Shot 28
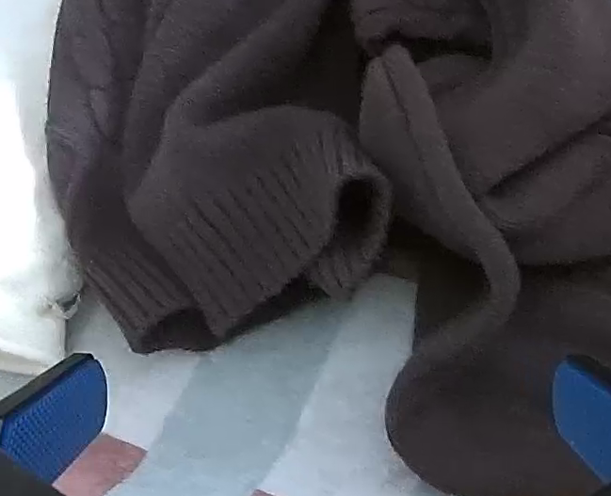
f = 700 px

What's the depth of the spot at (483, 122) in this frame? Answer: About 28.5 cm.
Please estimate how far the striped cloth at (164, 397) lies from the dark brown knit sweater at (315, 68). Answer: Straight line: 19.1 cm.
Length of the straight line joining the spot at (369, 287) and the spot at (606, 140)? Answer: Roughly 14.6 cm.
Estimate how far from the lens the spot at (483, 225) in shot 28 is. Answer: Close to 27.7 cm.
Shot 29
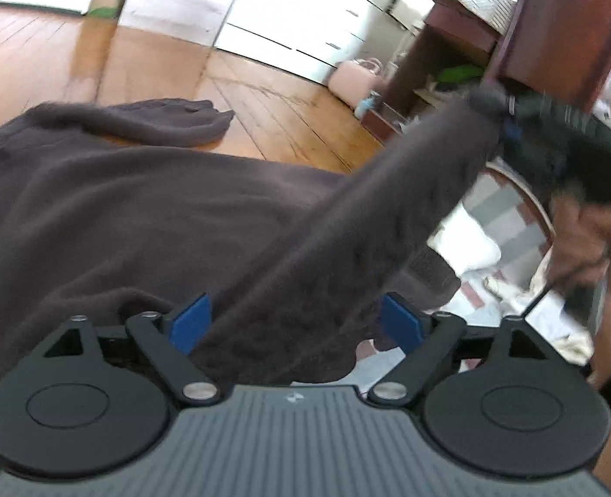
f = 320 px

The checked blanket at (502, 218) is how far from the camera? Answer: I'd say 77.7 cm.
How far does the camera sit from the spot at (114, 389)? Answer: Approximately 5.8 cm.
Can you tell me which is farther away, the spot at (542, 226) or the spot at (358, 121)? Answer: The spot at (358, 121) is further away.
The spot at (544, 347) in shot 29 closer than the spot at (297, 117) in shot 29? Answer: yep
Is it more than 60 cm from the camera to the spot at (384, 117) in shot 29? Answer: yep
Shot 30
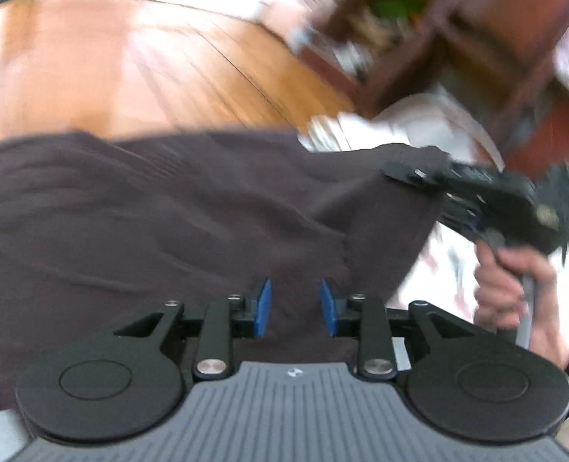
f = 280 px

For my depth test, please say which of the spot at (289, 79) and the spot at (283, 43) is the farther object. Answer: The farther one is the spot at (283, 43).
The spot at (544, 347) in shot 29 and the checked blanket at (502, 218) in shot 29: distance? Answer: They're about 86.2 cm apart.
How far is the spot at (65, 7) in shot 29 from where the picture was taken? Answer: Somewhere near 79.0 cm.
